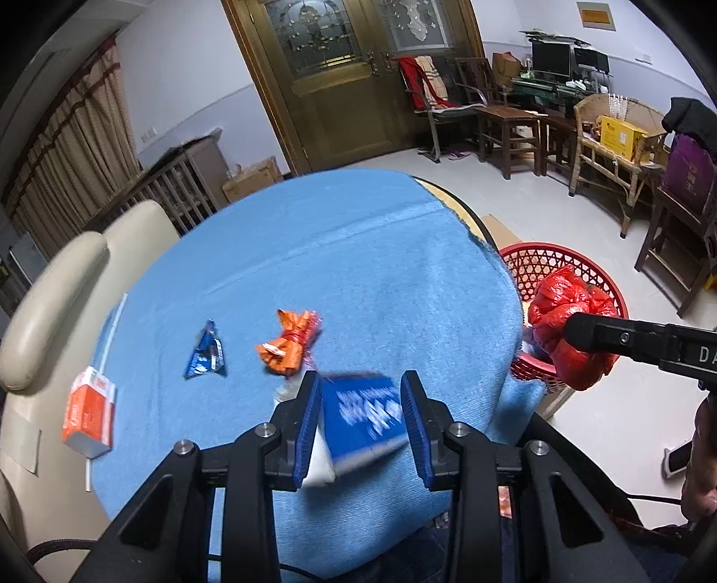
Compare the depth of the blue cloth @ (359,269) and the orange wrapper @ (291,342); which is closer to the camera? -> orange wrapper
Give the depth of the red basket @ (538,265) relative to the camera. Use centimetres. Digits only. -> 37.2
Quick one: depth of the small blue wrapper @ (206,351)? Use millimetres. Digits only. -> 310
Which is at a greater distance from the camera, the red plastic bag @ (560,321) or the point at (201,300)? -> point at (201,300)
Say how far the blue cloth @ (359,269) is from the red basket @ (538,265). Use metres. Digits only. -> 0.293
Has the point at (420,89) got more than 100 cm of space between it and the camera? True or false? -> True.
